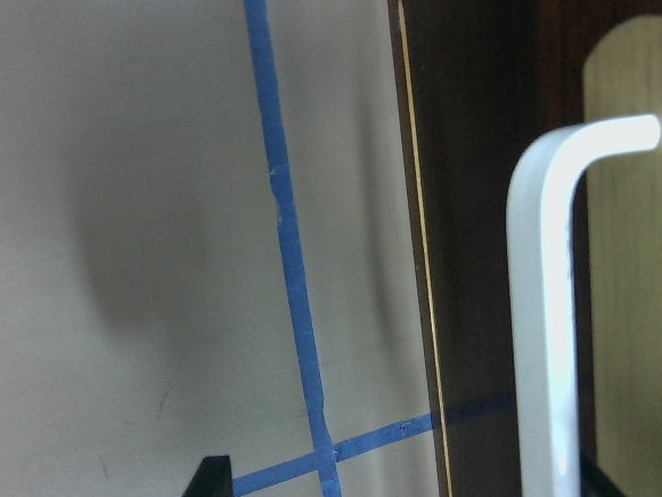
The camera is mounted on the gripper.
### I want to point straight at the white handle seen at (x=544, y=342). In my camera view, up or down?
up

### Is the white handle seen at (x=544, y=342) right of the gripper or left of it?
right

